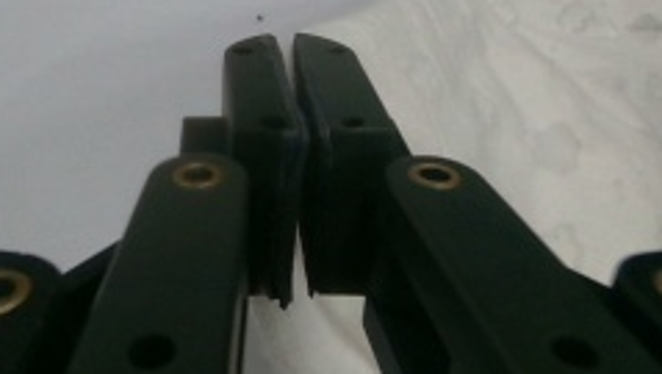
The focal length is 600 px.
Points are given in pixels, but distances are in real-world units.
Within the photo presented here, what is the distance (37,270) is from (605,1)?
0.927 ft

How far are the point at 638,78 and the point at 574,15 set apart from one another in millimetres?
37

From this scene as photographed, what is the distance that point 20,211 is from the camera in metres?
0.150

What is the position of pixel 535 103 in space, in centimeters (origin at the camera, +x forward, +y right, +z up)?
(24.0, 7.6, 3.2)

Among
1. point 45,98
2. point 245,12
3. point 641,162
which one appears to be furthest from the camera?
point 641,162

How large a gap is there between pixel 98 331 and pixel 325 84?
0.059 meters

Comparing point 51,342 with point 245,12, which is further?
point 245,12

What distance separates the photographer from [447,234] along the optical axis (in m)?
0.072

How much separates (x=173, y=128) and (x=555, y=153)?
0.460ft

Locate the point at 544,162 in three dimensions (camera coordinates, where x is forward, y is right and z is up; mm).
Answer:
(229, 75, 10)

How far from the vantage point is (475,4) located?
250 millimetres

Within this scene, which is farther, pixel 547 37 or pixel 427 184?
pixel 547 37

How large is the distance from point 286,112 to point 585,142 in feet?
0.592

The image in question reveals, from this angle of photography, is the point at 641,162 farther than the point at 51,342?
Yes

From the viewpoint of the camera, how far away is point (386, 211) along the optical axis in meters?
0.081

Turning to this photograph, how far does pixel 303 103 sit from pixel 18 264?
53 millimetres

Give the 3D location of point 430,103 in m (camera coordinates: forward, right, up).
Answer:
(0.220, 0.035, 0.030)

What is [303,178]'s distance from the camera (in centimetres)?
9.2

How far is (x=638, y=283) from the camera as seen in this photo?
70 millimetres

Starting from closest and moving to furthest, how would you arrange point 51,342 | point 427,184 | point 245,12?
1. point 51,342
2. point 427,184
3. point 245,12

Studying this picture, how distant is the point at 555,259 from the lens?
2.75 inches

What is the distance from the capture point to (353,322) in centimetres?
17.7

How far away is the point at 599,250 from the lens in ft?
0.730
